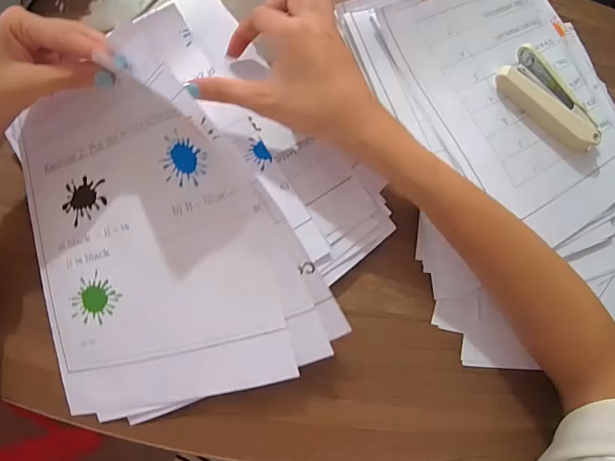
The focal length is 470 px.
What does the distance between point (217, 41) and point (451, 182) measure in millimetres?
192

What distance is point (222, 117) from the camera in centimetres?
30.6

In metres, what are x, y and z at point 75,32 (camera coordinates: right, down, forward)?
(-0.124, -0.108, 0.218)

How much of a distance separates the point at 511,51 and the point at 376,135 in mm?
175

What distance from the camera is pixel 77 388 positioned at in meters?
0.261

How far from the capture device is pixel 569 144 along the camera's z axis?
31.2 cm

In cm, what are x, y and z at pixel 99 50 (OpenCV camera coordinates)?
(-11.0, -9.6, 22.1)

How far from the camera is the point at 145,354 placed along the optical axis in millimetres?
260

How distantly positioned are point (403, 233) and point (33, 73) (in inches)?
9.70

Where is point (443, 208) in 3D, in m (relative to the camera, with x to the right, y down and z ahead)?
(0.076, -0.011, 0.254)

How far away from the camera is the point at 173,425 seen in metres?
0.268

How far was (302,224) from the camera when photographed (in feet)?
0.949

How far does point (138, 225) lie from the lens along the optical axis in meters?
0.264

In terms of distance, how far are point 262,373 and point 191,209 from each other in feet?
0.337

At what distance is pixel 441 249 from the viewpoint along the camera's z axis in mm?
305

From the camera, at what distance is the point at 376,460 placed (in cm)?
27.1

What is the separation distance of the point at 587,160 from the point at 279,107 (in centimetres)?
24.0
